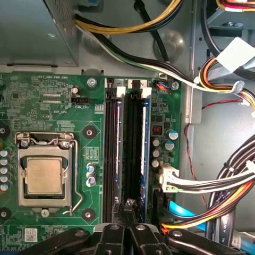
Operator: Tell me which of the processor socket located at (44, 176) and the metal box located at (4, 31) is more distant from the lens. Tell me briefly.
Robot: Looks like the processor socket.
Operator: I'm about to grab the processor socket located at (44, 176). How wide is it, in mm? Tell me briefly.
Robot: It's about 30 mm across.
